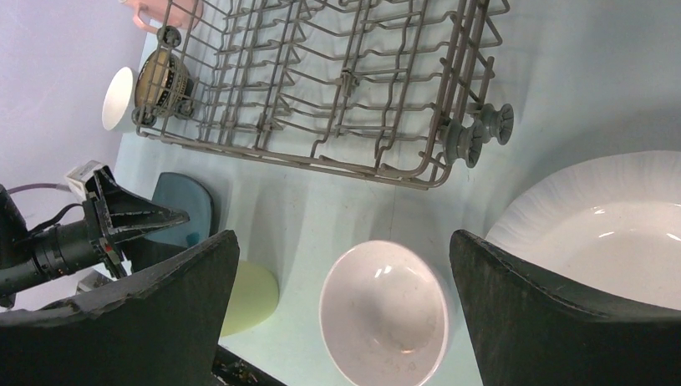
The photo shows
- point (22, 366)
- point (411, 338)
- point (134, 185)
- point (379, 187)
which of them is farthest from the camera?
point (134, 185)

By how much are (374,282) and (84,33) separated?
801 millimetres

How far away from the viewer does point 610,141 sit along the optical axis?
238 millimetres

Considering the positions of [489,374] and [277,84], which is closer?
[489,374]

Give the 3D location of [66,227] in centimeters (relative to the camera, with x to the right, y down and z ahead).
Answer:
(-30.9, 3.9, 40.4)

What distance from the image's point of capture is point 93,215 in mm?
393

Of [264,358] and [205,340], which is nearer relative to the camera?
[205,340]

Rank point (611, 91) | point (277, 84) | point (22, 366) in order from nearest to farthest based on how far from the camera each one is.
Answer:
point (22, 366) → point (611, 91) → point (277, 84)

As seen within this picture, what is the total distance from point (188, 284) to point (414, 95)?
0.932 feet

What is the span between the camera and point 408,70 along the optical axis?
13.45 inches

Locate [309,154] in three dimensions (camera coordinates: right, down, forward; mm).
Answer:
(-35, -44, 411)

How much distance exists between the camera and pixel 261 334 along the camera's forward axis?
0.412m

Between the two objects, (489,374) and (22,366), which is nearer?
(22,366)

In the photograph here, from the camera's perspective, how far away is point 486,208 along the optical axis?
0.282m

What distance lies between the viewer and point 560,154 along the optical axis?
256mm

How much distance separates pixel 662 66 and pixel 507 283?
23.7cm

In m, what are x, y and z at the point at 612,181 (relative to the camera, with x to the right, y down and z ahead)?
(0.160, -0.007, 0.208)

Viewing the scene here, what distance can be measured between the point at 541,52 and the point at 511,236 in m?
0.149

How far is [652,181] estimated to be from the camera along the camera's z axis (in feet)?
0.651

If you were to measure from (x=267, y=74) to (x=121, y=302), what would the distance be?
448 mm

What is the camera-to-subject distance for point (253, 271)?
1.259ft

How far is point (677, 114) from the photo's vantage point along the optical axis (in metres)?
0.219

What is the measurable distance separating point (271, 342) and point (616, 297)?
380 millimetres
